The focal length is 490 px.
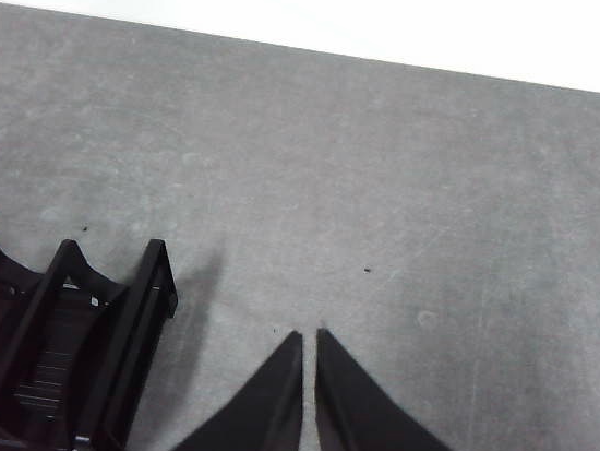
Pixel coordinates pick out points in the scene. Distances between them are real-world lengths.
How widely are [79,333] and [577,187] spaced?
451 millimetres

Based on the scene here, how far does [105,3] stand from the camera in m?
0.56

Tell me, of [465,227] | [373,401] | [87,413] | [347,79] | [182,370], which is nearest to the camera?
[373,401]

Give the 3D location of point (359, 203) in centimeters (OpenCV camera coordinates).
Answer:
(5.3, -1.9, 43.4)

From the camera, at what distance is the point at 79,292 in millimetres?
337

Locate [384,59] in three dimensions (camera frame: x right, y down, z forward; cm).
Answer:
(9.8, -19.2, 57.1)

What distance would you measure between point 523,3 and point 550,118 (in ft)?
0.40

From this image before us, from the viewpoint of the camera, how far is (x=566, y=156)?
0.50 meters

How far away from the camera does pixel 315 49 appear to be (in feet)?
1.87

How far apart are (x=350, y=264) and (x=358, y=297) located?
30mm

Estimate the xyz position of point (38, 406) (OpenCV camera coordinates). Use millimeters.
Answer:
(-145, 101, 275)

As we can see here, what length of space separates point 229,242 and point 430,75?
0.32 metres

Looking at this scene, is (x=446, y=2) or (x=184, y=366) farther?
(x=446, y=2)

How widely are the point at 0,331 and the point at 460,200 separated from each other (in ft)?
1.22

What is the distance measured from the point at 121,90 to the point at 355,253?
11.42 inches

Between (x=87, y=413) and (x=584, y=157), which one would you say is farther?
(x=584, y=157)

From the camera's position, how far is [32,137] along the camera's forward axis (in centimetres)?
44.7

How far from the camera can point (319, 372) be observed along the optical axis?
107 mm

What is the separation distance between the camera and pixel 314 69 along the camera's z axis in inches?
21.65

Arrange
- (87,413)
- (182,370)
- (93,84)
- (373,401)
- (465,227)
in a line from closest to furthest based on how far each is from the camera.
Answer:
(373,401) < (87,413) < (182,370) < (465,227) < (93,84)

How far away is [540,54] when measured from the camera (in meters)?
0.55

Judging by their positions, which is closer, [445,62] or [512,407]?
[512,407]

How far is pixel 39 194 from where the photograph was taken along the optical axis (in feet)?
1.34
